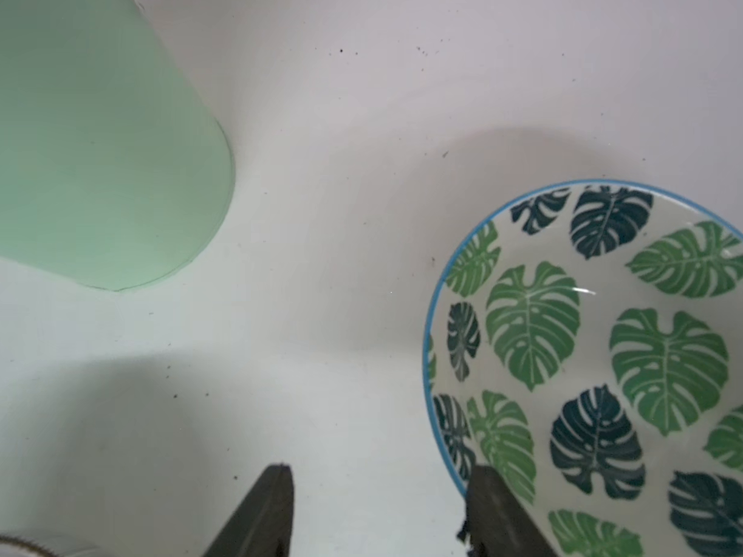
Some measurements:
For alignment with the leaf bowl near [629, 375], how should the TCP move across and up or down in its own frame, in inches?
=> 4.3 to the right / 1.3 down
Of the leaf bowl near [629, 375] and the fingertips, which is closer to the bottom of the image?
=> the fingertips
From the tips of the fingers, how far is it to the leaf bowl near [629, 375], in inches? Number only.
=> 5.4
